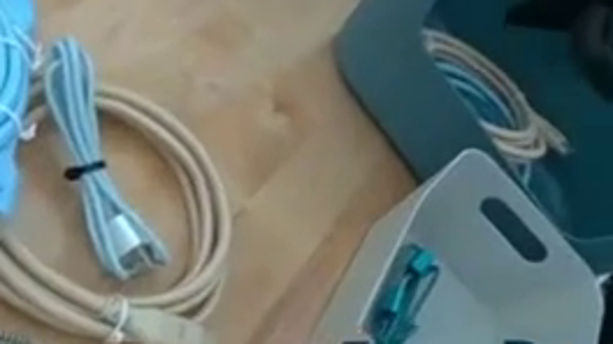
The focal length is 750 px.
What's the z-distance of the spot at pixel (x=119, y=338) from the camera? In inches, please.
12.6in
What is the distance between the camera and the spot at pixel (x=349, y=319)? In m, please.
0.372m
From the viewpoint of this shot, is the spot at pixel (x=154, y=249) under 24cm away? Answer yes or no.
no
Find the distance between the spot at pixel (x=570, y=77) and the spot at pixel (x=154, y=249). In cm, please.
39.5cm
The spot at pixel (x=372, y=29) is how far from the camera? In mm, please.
503mm
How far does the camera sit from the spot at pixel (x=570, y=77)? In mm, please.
604mm
